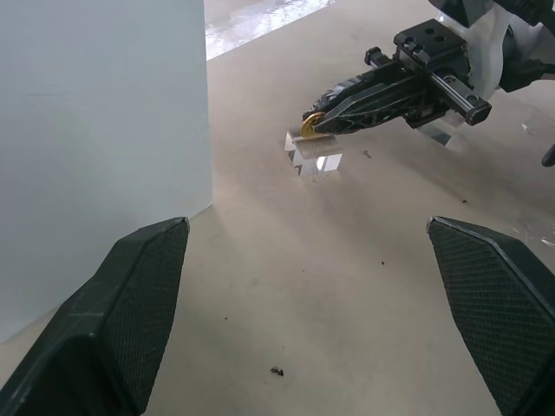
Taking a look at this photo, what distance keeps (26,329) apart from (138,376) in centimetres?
11.9

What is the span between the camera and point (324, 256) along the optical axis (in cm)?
19.2

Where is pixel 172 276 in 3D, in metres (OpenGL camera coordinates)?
(-0.027, -0.017, -0.086)

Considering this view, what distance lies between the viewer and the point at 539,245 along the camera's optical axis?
0.703 ft

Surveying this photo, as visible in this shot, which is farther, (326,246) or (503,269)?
(326,246)

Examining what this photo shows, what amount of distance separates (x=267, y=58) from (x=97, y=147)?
23.8 centimetres

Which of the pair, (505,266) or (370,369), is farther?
(370,369)

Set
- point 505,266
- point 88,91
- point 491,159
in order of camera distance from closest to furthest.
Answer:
1. point 505,266
2. point 88,91
3. point 491,159

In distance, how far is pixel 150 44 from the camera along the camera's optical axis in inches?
4.47

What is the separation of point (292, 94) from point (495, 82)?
146 mm

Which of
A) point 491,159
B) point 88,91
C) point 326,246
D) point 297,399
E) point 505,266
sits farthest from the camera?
point 491,159

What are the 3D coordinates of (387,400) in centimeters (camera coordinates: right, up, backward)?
(4.7, -8.4, -14.7)

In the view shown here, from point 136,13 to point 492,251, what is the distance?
117mm

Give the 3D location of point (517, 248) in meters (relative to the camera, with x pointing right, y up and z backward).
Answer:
(0.049, -0.008, -0.070)

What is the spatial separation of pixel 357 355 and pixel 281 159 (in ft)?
0.44

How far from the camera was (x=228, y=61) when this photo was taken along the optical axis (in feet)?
1.01

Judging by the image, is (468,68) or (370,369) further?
(468,68)

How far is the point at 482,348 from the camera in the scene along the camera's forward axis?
7.5 centimetres

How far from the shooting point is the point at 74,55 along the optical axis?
97mm

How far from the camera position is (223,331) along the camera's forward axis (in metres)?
0.16

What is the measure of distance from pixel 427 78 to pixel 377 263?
0.12 meters

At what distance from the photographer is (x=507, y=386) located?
67 mm

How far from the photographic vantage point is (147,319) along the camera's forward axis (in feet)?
0.23
